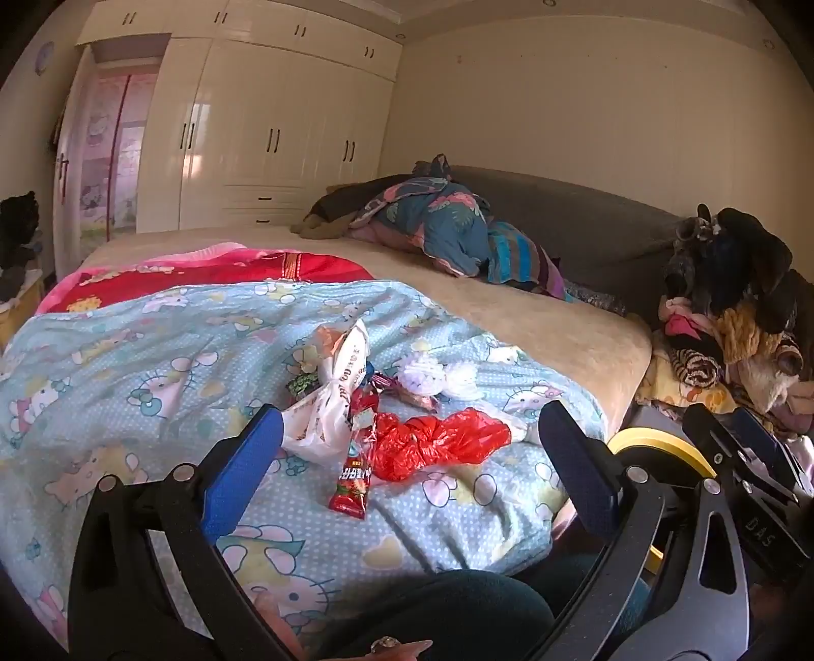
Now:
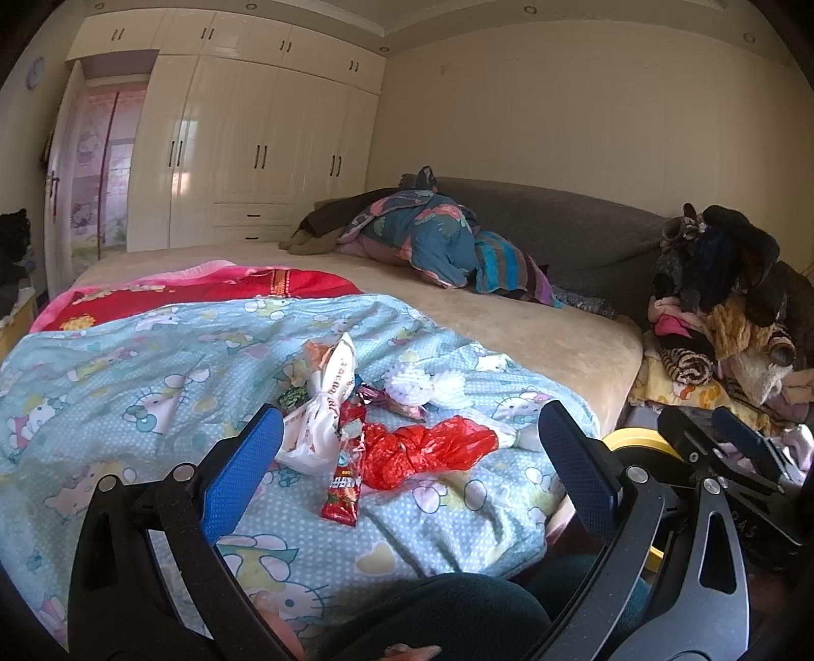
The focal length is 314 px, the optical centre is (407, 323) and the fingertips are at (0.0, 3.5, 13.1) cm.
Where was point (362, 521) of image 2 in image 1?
[370, 513]
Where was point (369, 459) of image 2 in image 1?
[380, 450]
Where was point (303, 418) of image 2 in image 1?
[314, 406]
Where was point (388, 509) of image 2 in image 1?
[397, 501]
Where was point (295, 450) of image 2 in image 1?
[305, 439]
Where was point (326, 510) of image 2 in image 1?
[334, 502]
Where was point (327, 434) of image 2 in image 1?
[338, 423]
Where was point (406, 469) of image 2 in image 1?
[417, 461]
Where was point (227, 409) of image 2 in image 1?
[234, 393]
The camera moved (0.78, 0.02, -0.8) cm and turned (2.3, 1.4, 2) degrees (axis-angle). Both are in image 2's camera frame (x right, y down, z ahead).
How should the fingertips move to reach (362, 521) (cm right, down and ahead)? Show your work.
Match in image 1: (370, 513)
Lens distortion: too large to triangulate
Depth by eye ≈ 21.5 cm
Right of the camera ≈ -3.6 cm
Down from the camera ≈ 16.0 cm
Offset = (right, down, depth) − fingertips = (-3.6, 16.0, 21.5) − (0.0, 3.5, 13.1) = (-3.6, 12.5, 8.4) cm
Between the fingers? no
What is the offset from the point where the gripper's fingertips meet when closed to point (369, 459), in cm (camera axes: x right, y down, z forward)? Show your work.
Match in image 1: (380, 450)
Lens distortion: small
Corrected for the turn = (380, 450) rotated by (-2.3, -1.4, -2) degrees = (376, 466)
Parallax in x = 376 − 369 = 7 px, too small to triangulate
Depth by eye ≈ 26.3 cm
Right of the camera ≈ -3.4 cm
Down from the camera ≈ 12.3 cm
Offset = (right, down, depth) − fingertips = (-3.4, 12.3, 26.3) − (0.0, 3.5, 13.1) = (-3.4, 8.8, 13.2) cm
Between the fingers? no
